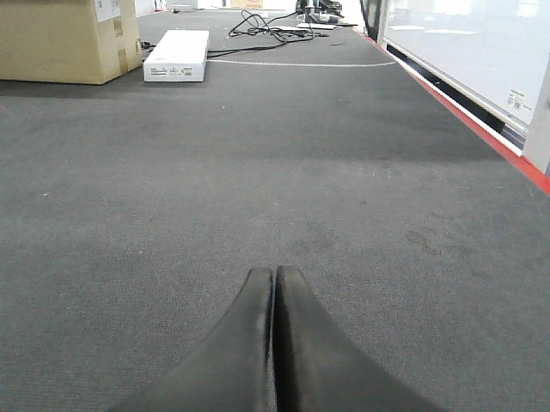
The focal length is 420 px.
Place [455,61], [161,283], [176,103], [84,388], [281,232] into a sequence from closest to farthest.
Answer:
[84,388] → [161,283] → [281,232] → [176,103] → [455,61]

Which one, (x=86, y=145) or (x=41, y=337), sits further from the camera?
(x=86, y=145)

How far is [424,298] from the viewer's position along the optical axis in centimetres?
36.4

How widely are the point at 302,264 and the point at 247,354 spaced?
0.33 metres

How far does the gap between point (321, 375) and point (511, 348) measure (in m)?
0.31

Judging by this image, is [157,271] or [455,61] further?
[455,61]

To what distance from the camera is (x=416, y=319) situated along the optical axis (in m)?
0.34

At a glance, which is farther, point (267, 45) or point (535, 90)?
point (267, 45)

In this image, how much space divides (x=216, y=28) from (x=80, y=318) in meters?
1.96

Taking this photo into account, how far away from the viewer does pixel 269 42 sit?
65.68 inches

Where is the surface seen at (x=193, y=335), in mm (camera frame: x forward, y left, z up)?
(321, 61, -108)

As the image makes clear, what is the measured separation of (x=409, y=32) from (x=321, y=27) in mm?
832

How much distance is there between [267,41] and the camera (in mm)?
1691

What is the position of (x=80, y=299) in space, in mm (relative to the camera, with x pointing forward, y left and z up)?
(353, 160, -89)

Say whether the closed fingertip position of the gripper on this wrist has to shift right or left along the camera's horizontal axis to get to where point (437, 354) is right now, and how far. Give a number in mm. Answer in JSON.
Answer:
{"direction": "right", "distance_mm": 118}

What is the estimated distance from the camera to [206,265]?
39.6 centimetres

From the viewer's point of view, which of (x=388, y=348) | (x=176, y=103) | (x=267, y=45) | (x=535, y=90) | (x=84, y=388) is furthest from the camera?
(x=267, y=45)

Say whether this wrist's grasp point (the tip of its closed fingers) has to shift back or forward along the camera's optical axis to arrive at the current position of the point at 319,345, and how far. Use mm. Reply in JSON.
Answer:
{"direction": "back", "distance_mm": 42}

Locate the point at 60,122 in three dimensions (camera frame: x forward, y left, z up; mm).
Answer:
(759, 378, 124)

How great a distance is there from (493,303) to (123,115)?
68.5 cm

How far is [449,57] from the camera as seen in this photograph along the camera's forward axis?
103.0 cm

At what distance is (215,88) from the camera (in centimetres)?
100.3

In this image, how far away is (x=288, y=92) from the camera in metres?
0.99

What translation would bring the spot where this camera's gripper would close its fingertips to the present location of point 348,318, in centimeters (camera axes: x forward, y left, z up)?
(22.0, -5.9, -7.1)

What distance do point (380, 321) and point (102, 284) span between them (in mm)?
235

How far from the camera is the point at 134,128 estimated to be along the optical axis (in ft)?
2.43

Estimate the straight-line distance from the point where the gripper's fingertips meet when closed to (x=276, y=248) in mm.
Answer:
303
